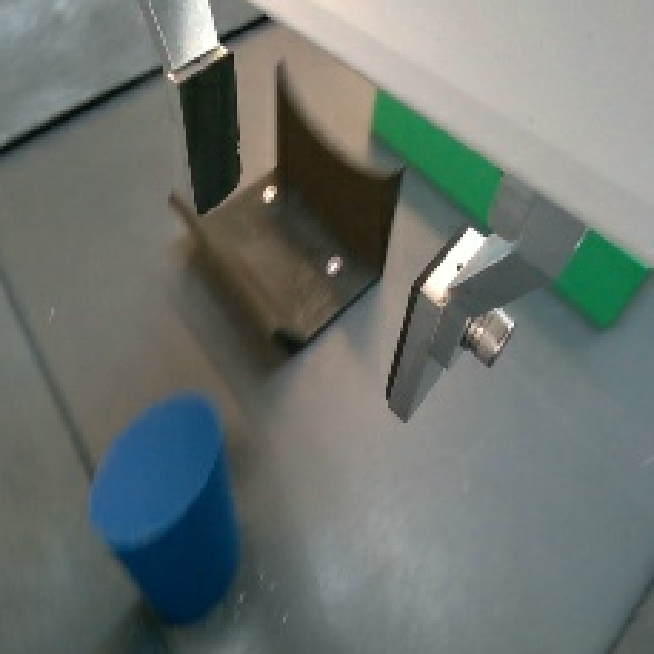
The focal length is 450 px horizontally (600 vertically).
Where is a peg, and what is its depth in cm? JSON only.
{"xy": [164, 506], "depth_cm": 15.5}
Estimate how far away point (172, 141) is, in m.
0.406
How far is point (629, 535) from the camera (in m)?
0.250
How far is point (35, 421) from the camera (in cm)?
25.7
